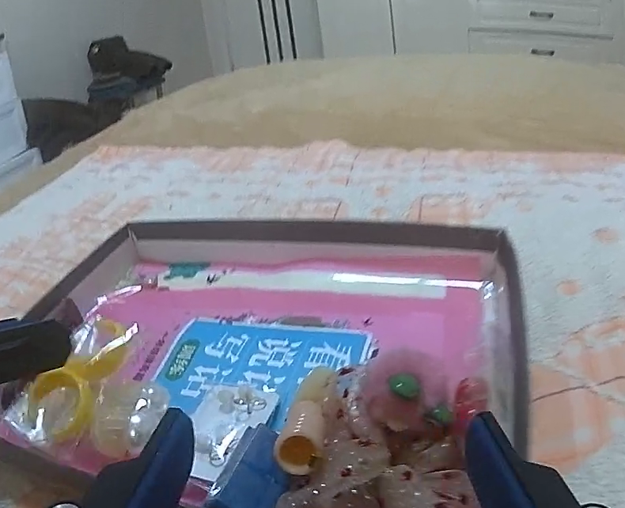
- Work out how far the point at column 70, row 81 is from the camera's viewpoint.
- 209.3 centimetres
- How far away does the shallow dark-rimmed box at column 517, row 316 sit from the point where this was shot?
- 23.8 centimetres
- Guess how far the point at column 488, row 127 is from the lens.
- 66.3 centimetres
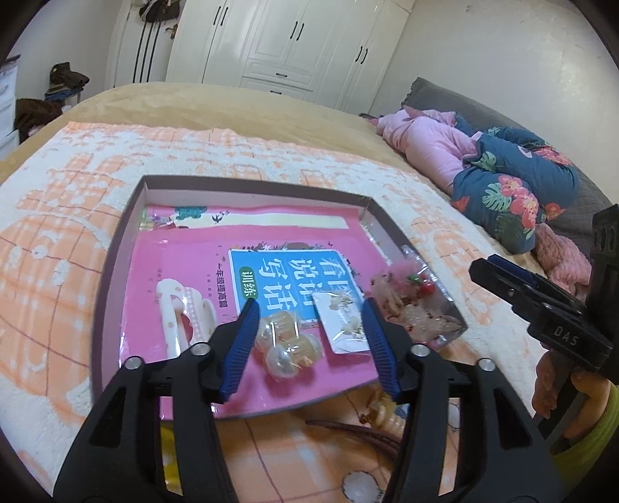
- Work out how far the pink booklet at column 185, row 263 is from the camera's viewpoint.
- 18.7 centimetres
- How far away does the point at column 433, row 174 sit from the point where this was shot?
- 75.4 centimetres
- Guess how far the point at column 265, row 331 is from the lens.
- 14.1 centimetres
